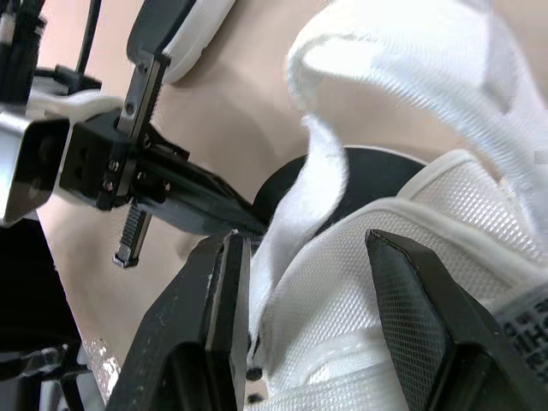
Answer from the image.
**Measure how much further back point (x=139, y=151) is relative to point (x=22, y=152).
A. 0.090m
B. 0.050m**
B

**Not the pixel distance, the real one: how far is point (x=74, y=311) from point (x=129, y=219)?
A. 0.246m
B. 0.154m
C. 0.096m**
B

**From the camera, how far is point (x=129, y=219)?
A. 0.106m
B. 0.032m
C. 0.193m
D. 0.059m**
C

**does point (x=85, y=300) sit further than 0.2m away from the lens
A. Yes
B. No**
A

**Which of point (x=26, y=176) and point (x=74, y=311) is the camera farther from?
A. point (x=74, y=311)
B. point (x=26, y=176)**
A

